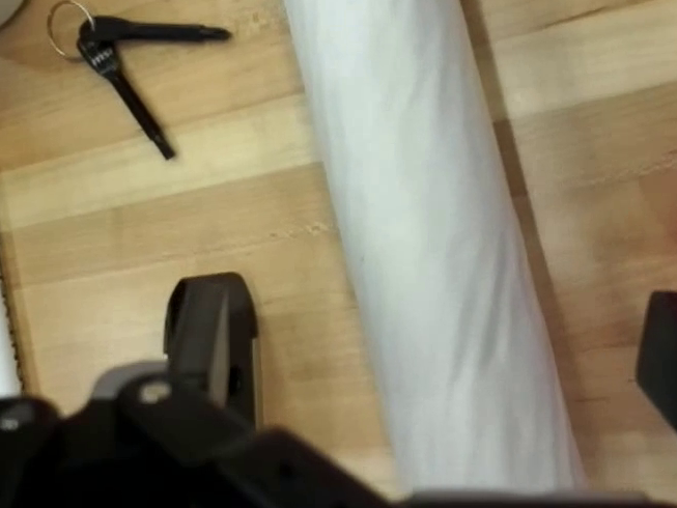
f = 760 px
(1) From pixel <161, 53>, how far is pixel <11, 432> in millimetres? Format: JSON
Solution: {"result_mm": 230}
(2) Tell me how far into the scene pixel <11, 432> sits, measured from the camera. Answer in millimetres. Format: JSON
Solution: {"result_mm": 100}
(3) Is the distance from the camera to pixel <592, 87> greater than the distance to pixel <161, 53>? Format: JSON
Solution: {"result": false}
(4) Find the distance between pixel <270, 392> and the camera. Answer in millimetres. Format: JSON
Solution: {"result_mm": 295}
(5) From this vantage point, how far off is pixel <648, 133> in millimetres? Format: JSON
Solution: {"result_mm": 247}
